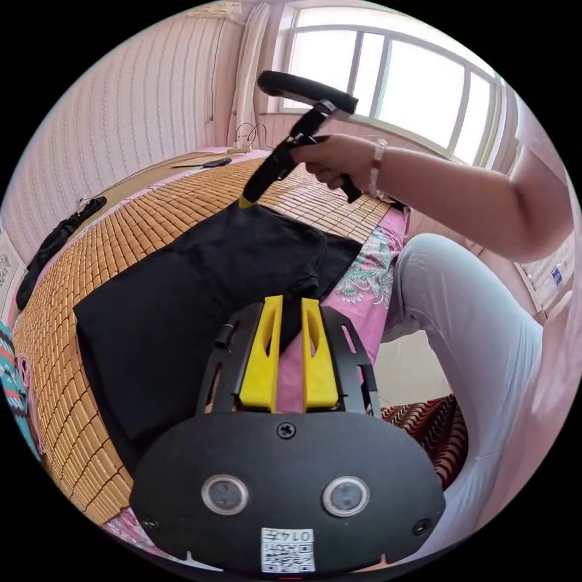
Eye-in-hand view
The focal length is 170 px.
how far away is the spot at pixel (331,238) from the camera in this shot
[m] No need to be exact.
0.34 m
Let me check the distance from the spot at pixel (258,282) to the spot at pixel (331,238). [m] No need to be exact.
0.19 m
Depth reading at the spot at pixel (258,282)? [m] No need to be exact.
0.25 m
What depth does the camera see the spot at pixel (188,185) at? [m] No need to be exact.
0.52 m
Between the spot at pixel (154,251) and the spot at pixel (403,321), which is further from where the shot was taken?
the spot at pixel (403,321)
